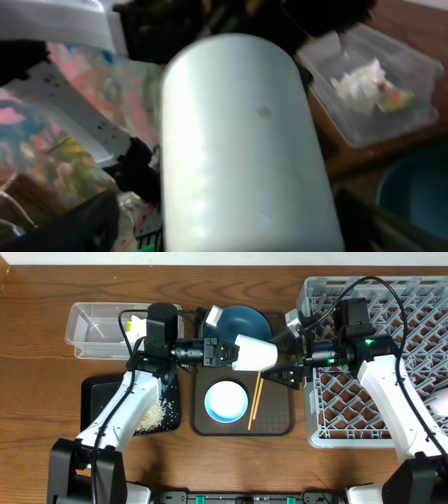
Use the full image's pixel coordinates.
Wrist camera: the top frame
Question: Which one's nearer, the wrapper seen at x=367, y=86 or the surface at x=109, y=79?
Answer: the wrapper seen at x=367, y=86

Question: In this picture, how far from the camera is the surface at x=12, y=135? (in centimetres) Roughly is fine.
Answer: 111 centimetres

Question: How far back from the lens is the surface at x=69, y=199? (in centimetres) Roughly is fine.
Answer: 134 centimetres

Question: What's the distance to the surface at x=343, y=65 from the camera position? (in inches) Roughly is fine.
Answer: 22 inches

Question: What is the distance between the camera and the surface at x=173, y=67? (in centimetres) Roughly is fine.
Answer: 10 centimetres

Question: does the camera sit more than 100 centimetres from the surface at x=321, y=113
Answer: no

